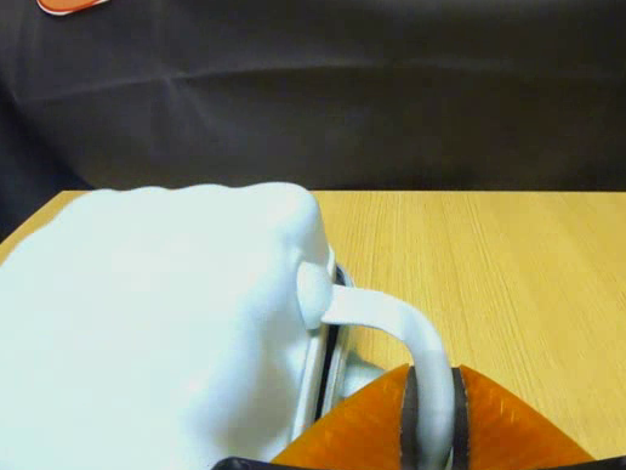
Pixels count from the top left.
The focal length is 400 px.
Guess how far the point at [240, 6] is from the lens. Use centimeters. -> Looks like 42 centimeters.
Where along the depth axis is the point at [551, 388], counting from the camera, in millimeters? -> That's 225 millimeters.
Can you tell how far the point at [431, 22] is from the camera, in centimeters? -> The depth is 38 centimeters.
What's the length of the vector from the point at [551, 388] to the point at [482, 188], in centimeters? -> Roughly 36 centimeters in a straight line.
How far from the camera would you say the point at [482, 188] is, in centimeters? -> Maybe 51 centimeters.
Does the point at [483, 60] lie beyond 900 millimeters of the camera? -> No.
